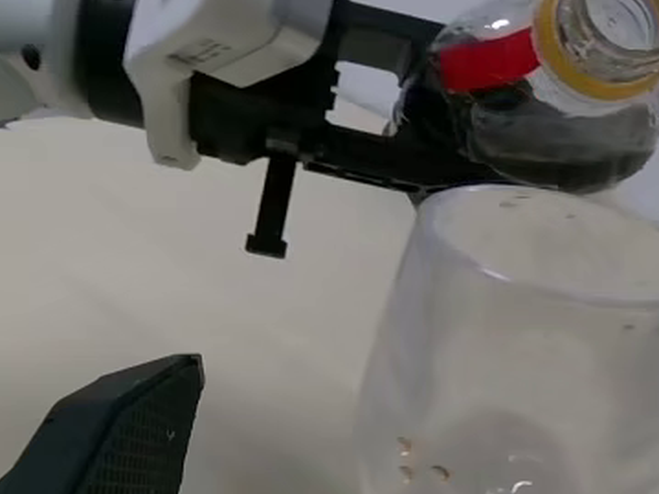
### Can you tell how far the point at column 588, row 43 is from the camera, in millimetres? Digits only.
154

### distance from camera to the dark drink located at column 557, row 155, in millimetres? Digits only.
177

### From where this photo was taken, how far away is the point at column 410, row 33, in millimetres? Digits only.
202

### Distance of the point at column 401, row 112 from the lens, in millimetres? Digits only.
207

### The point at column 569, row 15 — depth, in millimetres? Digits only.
153

